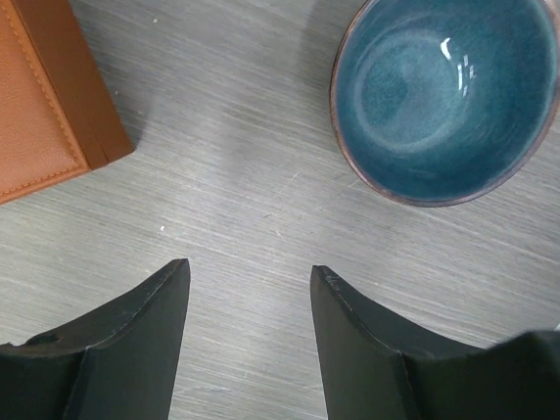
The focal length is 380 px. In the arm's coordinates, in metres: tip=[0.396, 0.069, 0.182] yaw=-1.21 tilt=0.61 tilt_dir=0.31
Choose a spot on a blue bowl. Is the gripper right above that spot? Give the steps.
Blue bowl: pixel (445, 89)
Spot straight below the gripper: (243, 193)
Error right in the picture ≈ 0.148 m
Error up in the picture ≈ 0.081 m
Picture right, in the arm's axes = (cos(yaw), sin(yaw)) = (cos(-1.21), sin(-1.21)) = (0.353, -0.936)
Picture up, in the arm's axes = (-sin(yaw), cos(yaw)) = (0.936, 0.353)
Move = error right × picture right + error up × picture up = 0.148 × (0.353, -0.936) + 0.081 × (0.936, 0.353) = (0.128, -0.110) m
Target = tip + move = (0.396, 0.069) + (0.128, -0.110) = (0.524, -0.041) m
Length of the move = √(0.128² + (-0.110)²) = 0.169 m
Lined up (within 0.02 m)? 0.169 ≥ 0.02, so no
